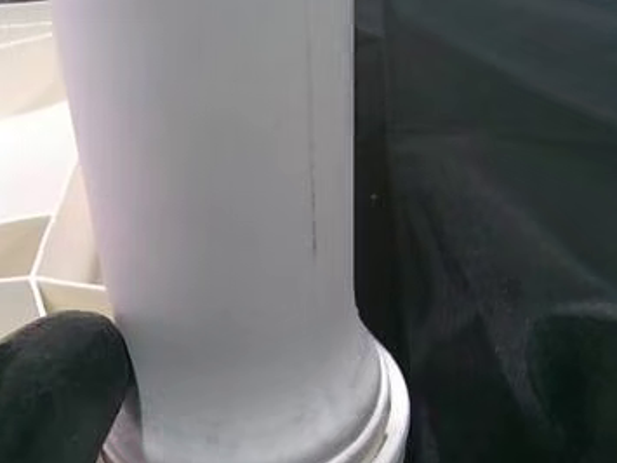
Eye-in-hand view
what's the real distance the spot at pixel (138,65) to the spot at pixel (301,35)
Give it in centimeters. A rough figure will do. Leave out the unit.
2
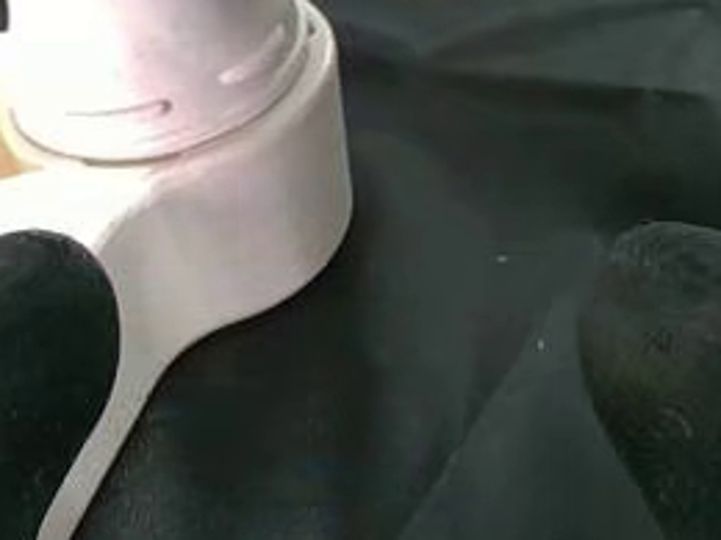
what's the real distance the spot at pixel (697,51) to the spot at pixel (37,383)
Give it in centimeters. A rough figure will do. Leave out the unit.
20
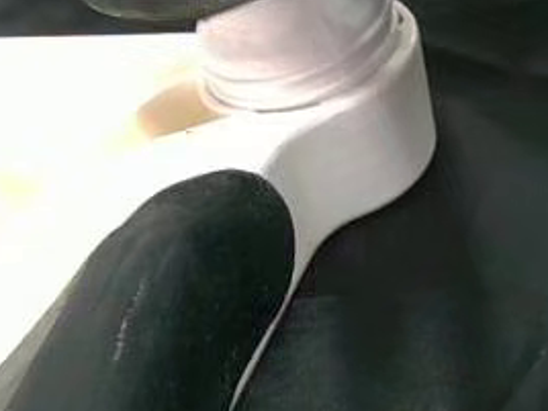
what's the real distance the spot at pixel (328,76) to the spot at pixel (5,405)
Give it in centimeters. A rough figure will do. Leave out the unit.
13
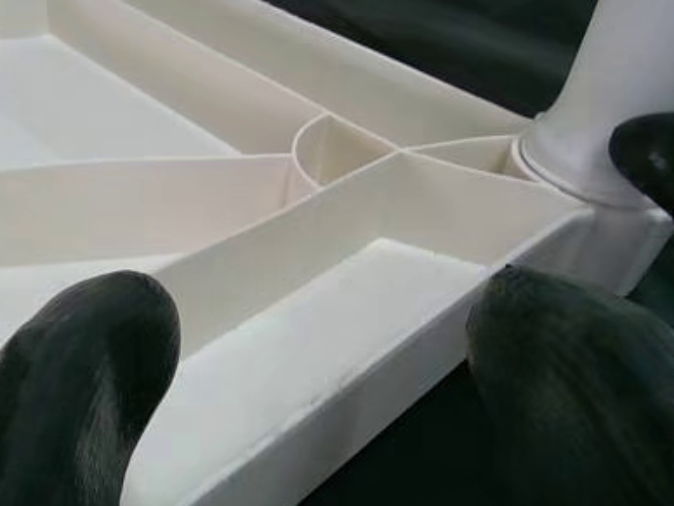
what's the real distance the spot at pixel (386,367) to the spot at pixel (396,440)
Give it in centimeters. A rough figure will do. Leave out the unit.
4
